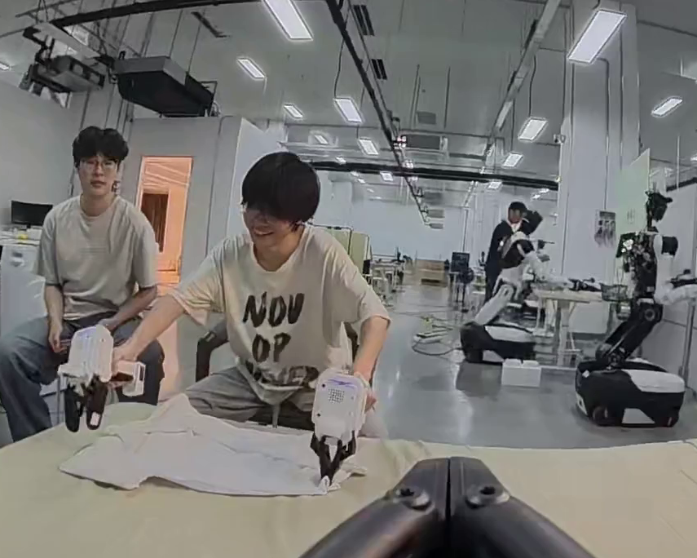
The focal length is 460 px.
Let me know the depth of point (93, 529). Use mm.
about 638 mm
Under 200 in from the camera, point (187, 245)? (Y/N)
N
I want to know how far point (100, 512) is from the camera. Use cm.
about 69 cm
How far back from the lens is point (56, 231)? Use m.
about 1.68 m
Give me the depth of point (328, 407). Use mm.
about 906 mm
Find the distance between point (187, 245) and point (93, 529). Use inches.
about 281 in
